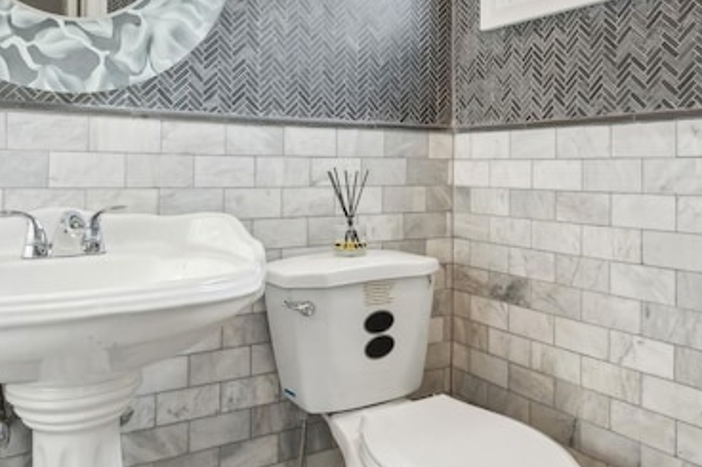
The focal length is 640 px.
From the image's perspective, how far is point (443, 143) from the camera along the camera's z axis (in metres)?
2.08

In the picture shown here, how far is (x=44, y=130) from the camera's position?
56.9 inches

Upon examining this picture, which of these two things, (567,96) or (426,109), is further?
(426,109)

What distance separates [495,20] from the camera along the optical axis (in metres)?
1.88

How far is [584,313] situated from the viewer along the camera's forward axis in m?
1.68

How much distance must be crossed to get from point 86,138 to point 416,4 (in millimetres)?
1093

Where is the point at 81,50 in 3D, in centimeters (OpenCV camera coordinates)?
(-63, -43, 147)

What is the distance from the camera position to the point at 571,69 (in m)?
1.67

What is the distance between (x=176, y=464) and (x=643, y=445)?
1144 mm

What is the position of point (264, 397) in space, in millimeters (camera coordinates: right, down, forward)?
(-236, 442, 1783)

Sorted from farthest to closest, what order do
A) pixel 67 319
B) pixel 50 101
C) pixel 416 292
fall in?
pixel 416 292 > pixel 50 101 > pixel 67 319

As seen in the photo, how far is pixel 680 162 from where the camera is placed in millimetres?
1440

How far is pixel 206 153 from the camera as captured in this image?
1.64 meters

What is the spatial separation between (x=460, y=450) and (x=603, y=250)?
641 mm

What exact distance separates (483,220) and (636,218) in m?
0.52

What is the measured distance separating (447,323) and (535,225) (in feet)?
1.60

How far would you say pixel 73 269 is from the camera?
1330 millimetres

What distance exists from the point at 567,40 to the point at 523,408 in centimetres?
104

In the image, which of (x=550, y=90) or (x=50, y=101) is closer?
(x=50, y=101)

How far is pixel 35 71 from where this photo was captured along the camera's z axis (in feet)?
4.67

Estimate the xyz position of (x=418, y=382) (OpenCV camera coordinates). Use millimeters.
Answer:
(187, 406, 1795)

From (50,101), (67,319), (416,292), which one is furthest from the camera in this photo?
(416,292)

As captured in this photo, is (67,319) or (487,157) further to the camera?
(487,157)
